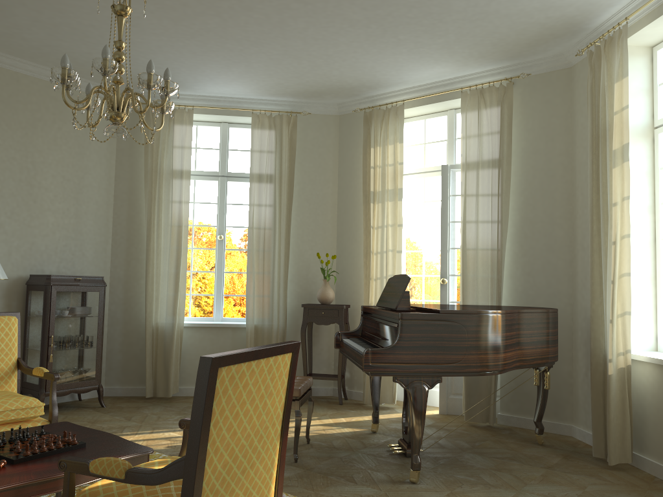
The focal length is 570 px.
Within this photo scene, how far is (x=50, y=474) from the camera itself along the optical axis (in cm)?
246

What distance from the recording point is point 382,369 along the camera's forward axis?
388cm

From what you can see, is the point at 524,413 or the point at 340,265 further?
the point at 340,265

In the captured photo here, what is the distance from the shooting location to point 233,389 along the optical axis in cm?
200

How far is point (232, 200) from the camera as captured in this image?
7.32 m

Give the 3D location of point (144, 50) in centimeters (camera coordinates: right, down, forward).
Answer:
(-184, -194, 564)

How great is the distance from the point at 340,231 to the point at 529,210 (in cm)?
235

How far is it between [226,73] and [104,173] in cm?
192

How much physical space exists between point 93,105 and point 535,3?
342 cm

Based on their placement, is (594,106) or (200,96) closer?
(594,106)

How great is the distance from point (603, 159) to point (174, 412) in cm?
469

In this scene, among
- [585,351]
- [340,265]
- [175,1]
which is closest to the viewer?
[175,1]

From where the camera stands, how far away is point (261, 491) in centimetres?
227

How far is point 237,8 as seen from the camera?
474cm

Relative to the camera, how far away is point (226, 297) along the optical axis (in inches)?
285

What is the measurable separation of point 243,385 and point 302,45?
4156 mm

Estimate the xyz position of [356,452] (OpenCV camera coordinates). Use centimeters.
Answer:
(20, 164, 463)

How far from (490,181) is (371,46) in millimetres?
1778

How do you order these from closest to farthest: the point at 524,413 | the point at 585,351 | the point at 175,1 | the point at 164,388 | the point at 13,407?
the point at 13,407 → the point at 175,1 → the point at 585,351 → the point at 524,413 → the point at 164,388

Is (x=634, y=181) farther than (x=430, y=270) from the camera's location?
No

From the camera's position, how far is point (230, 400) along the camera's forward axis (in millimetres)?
1988

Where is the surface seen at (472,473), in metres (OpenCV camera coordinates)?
(1.02, 1.63, 4.15)

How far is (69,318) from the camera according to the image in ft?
19.1
